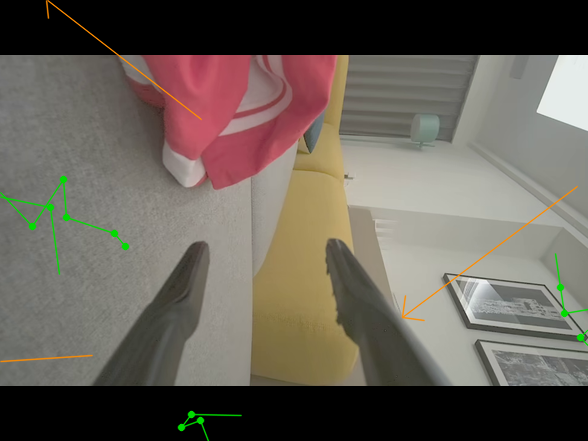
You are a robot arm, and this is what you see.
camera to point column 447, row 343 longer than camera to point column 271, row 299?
yes
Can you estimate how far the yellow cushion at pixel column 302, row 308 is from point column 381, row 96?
3.34 m
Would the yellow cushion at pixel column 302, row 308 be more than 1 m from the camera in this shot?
no
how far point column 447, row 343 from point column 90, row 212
1.74 m
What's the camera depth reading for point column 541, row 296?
1.83 m
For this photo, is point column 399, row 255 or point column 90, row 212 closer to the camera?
point column 90, row 212
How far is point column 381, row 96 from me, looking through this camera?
3.55 m
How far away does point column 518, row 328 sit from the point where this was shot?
1.59 m
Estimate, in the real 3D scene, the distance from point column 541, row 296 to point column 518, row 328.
0.41 m
